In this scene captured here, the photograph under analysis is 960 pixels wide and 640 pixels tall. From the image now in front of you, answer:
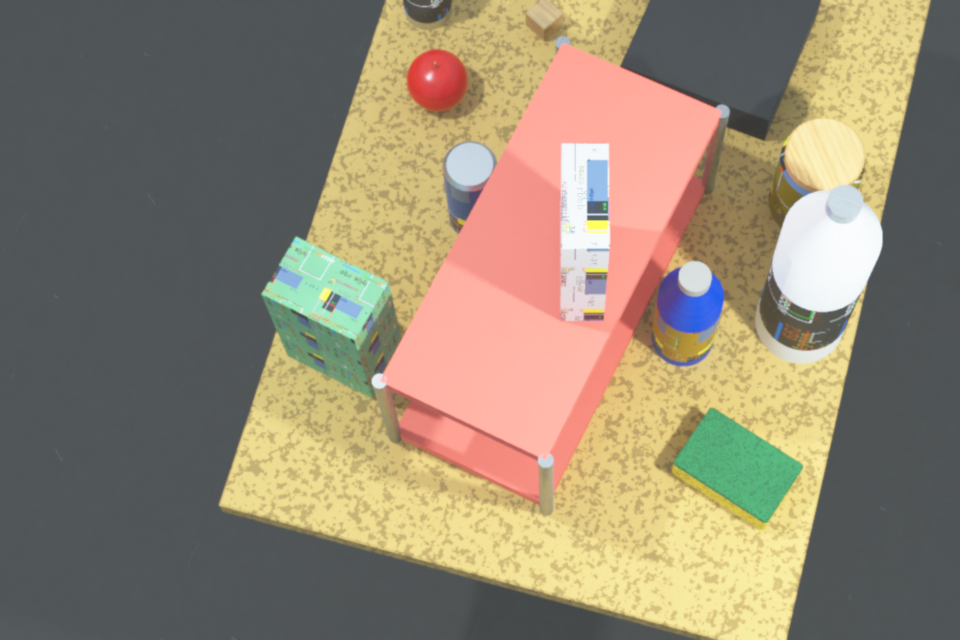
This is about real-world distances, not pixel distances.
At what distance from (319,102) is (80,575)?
761 mm

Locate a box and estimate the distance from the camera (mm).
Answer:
[584, 231], 1525 mm

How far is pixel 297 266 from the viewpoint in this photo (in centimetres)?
171.7

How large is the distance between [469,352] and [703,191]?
36.4cm

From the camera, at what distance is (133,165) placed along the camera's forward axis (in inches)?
106.55

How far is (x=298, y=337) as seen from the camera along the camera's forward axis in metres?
1.787

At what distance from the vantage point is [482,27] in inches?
78.59

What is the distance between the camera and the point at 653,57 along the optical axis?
6.304ft

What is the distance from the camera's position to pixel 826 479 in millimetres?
2516

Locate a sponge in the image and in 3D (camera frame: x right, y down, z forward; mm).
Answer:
[737, 468], at (247, 142, 1788)

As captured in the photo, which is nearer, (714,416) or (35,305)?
(714,416)

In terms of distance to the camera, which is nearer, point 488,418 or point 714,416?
point 488,418

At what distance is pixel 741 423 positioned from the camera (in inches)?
72.48

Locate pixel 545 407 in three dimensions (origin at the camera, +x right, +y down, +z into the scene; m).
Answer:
(0.058, 0.078, 1.663)

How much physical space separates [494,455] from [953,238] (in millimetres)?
1062

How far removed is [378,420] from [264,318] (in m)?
0.798

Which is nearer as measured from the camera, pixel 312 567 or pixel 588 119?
pixel 588 119

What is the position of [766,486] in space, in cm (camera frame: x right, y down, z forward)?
(27.4, 15.9, 178.1)

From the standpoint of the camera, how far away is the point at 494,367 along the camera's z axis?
5.502 feet
